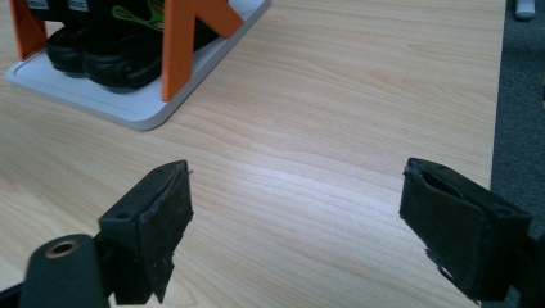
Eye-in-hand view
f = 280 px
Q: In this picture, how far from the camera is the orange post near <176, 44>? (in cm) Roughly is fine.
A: Approximately 24cm
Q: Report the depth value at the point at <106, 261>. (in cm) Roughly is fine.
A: Approximately 6cm
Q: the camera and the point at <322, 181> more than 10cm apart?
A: Yes
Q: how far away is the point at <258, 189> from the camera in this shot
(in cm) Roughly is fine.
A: Approximately 21cm
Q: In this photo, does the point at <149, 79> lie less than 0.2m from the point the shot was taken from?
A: No
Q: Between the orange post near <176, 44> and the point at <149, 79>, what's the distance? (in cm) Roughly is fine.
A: Approximately 6cm
